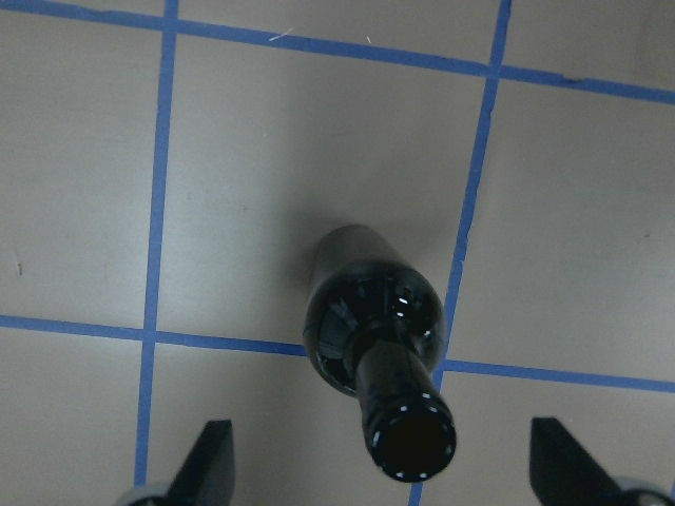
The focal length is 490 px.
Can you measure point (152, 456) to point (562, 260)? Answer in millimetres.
382 millimeters
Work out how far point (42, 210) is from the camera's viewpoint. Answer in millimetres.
372 millimeters
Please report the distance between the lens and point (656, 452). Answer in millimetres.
440 millimeters
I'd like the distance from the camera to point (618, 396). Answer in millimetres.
426 millimeters
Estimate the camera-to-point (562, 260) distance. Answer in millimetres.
399 millimeters
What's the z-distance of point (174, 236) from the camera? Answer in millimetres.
380 millimeters
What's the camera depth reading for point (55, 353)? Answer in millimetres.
395 millimeters
